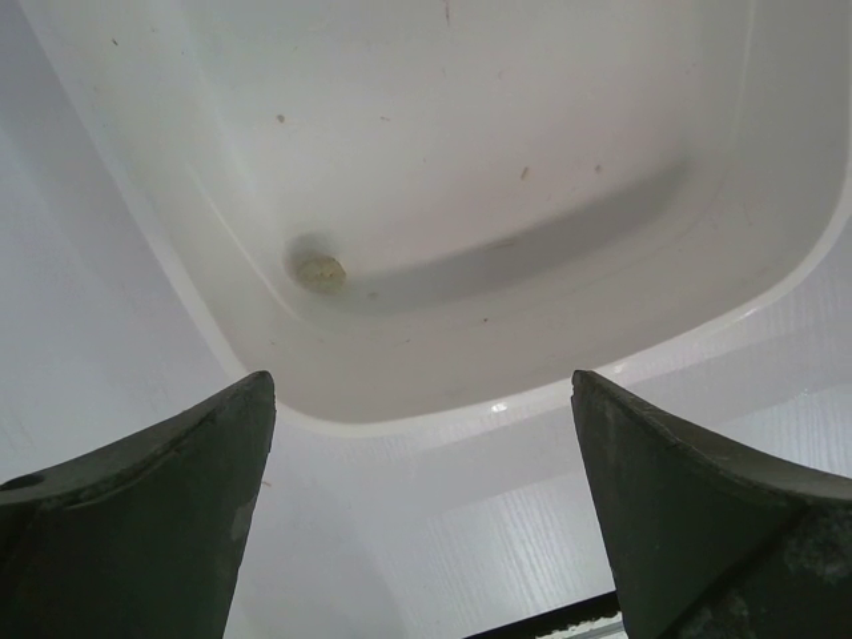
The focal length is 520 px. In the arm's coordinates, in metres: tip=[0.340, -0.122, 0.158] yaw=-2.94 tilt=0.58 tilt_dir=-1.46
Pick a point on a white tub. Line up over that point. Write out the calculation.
White tub: pixel (554, 187)
Going straight down, the gripper lands at: (409, 280)
Offset right in the picture ≈ 0.076 m
Offset up in the picture ≈ 0.050 m
Picture right, in the arm's axes = (cos(yaw), sin(yaw)) = (cos(-2.94), sin(-2.94)) = (-0.980, -0.200)
Picture up, in the arm's axes = (-sin(yaw), cos(yaw)) = (0.200, -0.980)
Move = offset right × picture right + offset up × picture up = 0.076 × (-0.980, -0.200) + 0.050 × (0.200, -0.980) = (-0.064, -0.064) m
Goal = tip + move = (0.340, -0.122) + (-0.064, -0.064) = (0.276, -0.186) m
Distance to move = √((-0.064)² + (-0.064)²) = 0.091 m
Already lined up (within 0.02 m)? 0.091 ≥ 0.02, so no
